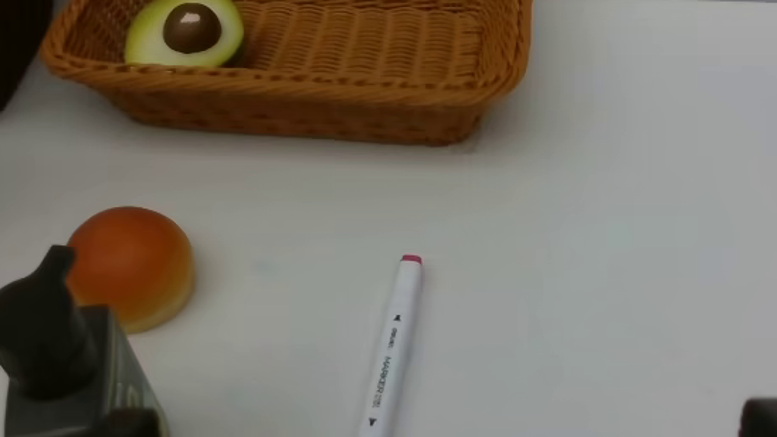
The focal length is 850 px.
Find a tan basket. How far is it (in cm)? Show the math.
Location: (341, 95)
Edges: (54, 16), (530, 37)
Size in the image = √((530 - 54)² + (37 - 16)²) = 476 px
Physical size ≈ 29.9 cm
Distance = focal length × physical size / size in the image = 850 × 29.9 / 476 = 53.4 cm
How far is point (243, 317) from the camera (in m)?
0.47
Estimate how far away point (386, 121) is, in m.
0.53
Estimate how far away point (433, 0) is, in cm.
64.8
